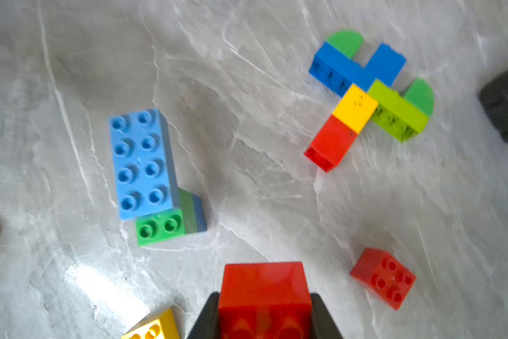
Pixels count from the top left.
Before I pick it up, is the loose red square brick wider than 0.02 meters? -> Yes
How much distance separates the camera from the loose red square brick? -> The depth is 0.201 meters.
